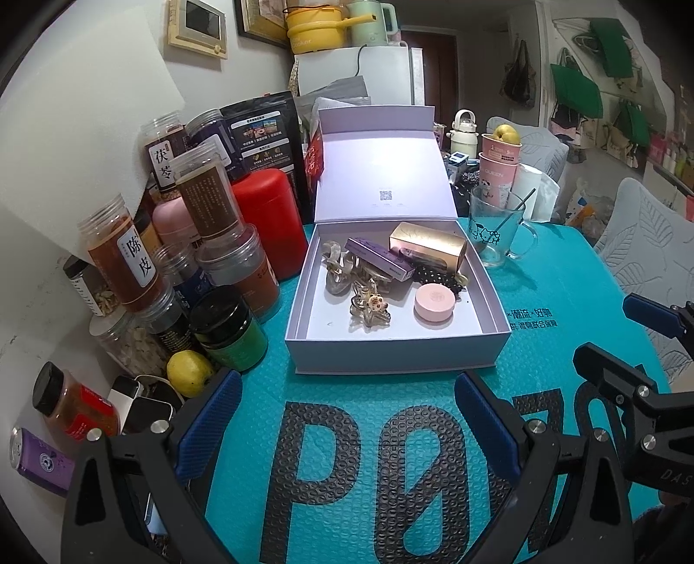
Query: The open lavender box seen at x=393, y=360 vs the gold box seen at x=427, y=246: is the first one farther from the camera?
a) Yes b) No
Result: b)
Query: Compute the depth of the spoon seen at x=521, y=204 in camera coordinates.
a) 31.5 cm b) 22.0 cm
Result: a)
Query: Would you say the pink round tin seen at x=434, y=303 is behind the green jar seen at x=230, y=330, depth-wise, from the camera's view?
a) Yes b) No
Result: a)
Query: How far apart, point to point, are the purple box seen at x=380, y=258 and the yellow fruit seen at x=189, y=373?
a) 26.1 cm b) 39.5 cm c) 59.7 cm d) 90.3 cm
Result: a)
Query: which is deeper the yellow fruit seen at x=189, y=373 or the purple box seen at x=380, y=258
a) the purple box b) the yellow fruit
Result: a)
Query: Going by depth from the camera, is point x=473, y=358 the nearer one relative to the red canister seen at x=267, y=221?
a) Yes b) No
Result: a)
